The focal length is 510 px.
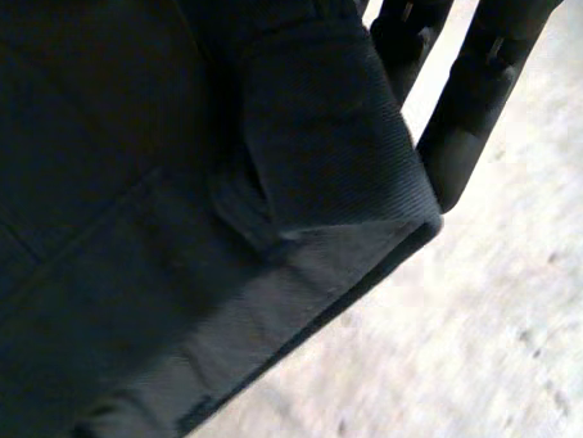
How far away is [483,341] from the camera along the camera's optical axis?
2.001ft

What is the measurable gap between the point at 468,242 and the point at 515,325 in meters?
0.115

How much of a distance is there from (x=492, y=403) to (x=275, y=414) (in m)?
0.251

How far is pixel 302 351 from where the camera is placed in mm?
545

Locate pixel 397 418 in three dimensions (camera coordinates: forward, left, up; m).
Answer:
(0.544, -0.111, -0.210)

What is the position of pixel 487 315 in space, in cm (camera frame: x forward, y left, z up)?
(62.6, -23.8, -11.7)

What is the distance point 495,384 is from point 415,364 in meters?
0.099

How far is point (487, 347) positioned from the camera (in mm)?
607

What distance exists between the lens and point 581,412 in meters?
0.606

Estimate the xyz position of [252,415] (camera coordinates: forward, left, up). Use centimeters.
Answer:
(50.6, 3.9, -19.4)

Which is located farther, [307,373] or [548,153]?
[548,153]

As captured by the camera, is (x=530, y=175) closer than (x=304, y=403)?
No

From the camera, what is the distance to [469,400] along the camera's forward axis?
0.575 metres

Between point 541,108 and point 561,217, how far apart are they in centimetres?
19.6

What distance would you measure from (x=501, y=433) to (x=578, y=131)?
1.645ft

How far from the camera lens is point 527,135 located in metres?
0.777

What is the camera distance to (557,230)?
71.3 cm

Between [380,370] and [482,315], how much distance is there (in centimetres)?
15.6

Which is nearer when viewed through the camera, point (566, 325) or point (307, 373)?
point (307, 373)

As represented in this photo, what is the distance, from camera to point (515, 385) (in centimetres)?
59.7

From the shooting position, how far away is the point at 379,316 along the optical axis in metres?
0.587
